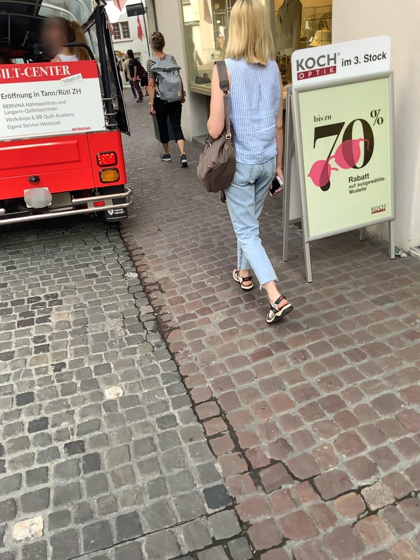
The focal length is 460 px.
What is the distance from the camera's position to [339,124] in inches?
109

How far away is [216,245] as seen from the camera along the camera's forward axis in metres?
3.62

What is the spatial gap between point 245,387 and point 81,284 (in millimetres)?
1568

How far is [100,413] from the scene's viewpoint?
2080 millimetres

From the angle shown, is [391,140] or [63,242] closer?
[391,140]

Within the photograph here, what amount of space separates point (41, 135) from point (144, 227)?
1.11 metres

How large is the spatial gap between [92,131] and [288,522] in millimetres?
3073

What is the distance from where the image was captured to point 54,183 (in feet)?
12.0

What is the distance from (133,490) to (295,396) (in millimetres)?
797

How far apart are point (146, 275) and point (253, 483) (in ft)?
6.11

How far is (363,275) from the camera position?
2891 mm

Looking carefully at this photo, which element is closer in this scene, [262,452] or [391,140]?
[262,452]

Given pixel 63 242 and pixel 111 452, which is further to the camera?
pixel 63 242

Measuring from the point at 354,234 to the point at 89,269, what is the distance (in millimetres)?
1983

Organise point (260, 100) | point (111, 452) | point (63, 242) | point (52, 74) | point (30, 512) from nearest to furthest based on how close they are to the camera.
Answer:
point (30, 512), point (111, 452), point (260, 100), point (52, 74), point (63, 242)

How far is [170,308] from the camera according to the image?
2.87 meters

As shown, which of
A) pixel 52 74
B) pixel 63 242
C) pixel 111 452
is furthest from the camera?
pixel 63 242

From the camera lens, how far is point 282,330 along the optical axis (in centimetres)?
251

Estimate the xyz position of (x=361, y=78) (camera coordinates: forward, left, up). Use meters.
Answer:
(2.71, -0.89, 1.14)

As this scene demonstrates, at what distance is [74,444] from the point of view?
1.92m

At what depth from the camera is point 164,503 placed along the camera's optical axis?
166cm

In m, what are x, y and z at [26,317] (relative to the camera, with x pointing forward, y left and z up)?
(2.87, 1.13, -0.27)

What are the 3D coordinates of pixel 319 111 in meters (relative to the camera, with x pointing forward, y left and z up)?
(2.70, -0.64, 0.95)
